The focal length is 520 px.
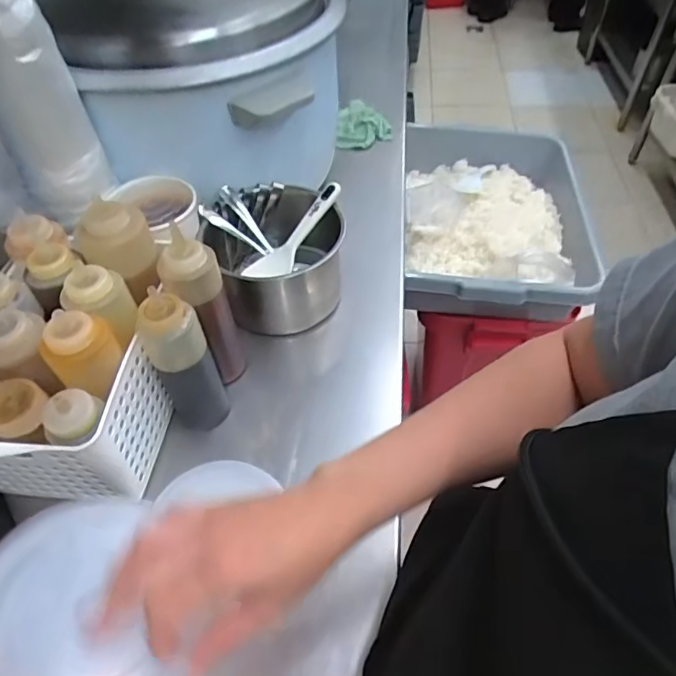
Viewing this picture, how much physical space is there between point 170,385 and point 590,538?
43.6 centimetres

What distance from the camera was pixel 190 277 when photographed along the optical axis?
49.7 centimetres

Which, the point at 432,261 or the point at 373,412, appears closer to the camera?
the point at 432,261

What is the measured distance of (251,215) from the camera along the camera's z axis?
68.5cm

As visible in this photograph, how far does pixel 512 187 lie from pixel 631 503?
1172mm

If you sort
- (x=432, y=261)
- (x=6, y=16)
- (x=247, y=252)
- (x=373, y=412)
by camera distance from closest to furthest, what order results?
(x=6, y=16), (x=247, y=252), (x=432, y=261), (x=373, y=412)

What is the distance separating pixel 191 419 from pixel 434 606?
345 mm

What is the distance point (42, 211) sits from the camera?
60.8 centimetres

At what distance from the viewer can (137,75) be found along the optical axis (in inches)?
22.17

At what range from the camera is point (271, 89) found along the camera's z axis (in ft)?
2.013

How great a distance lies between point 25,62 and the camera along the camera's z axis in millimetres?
482

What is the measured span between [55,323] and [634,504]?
1.391 feet

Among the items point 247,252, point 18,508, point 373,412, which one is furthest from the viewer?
point 373,412

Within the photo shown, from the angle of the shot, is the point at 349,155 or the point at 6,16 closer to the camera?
the point at 6,16

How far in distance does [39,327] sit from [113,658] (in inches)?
11.52

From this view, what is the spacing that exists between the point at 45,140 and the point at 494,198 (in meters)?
0.920

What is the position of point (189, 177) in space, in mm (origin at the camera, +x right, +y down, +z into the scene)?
(-289, -311, 1011)

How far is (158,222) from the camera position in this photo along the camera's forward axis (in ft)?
1.945

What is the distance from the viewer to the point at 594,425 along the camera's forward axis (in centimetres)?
21.7

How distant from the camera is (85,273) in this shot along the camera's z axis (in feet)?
1.548

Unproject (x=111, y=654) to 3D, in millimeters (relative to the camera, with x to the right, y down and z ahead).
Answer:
(-124, 173, 283)

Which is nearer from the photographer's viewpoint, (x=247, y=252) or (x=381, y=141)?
(x=247, y=252)

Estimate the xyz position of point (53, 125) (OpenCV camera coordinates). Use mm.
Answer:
(-291, -217, 532)
